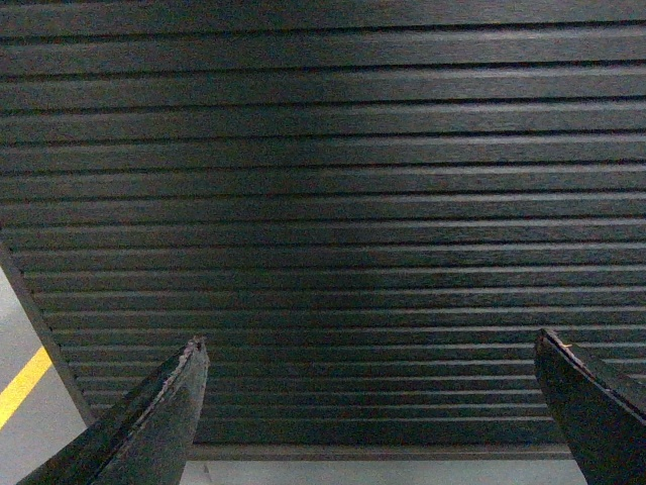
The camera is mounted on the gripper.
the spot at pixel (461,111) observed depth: 27.2 cm
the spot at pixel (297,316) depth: 35.9 cm
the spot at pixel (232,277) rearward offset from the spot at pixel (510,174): 4.8 cm
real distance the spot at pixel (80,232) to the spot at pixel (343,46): 24.7 cm
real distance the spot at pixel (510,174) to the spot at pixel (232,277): 23.1 cm
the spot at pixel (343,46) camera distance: 25.2 cm
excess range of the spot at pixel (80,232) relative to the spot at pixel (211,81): 5.8 cm
